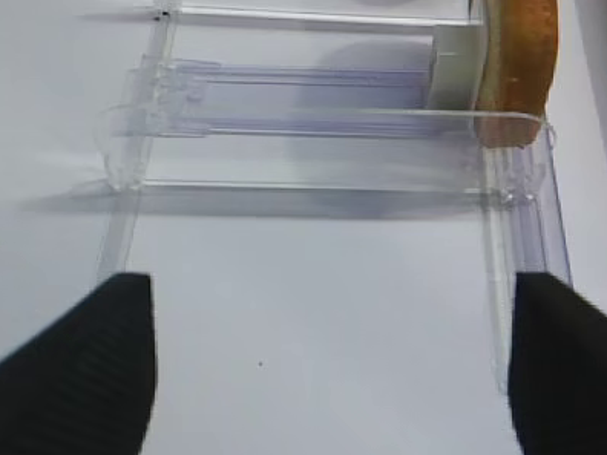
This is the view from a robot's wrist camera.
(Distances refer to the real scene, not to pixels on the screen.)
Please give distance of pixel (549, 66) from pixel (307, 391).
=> approx. 6 in
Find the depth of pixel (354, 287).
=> approx. 12 in
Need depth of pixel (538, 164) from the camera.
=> approx. 13 in
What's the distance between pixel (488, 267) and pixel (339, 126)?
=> approx. 4 in
